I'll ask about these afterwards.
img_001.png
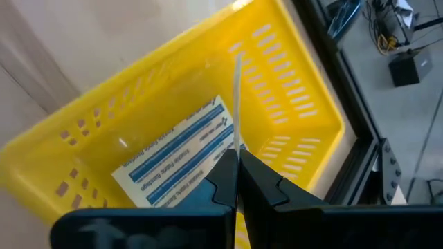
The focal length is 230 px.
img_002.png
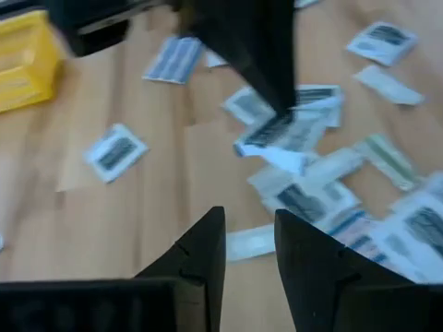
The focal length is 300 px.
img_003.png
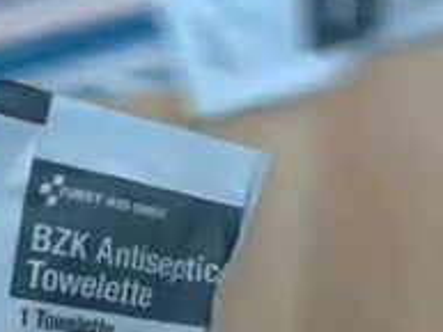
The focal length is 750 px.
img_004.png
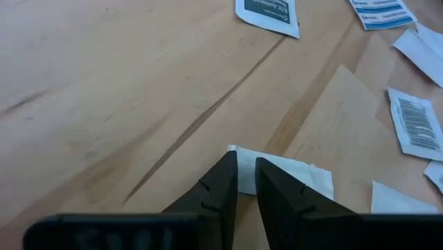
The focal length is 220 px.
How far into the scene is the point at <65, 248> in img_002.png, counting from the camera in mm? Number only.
256

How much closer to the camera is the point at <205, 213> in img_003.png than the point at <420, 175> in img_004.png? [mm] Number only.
43

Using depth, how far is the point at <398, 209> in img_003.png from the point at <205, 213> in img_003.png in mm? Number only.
42

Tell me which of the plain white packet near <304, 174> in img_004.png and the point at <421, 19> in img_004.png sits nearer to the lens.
plain white packet near <304, 174> in img_004.png

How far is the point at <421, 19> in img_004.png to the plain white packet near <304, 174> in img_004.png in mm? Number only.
272

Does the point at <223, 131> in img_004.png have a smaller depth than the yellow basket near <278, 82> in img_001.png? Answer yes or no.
Yes

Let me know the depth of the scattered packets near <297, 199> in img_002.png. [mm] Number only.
235

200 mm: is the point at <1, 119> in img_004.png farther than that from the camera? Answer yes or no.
No

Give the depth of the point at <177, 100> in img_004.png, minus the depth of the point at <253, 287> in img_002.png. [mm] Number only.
-100

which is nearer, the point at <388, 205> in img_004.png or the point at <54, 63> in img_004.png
point at <54, 63> in img_004.png

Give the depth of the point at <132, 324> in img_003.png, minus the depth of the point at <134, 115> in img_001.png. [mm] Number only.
-32

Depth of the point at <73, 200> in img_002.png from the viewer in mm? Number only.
281

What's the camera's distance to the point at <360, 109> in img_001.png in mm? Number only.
258

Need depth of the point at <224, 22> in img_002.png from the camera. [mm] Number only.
145

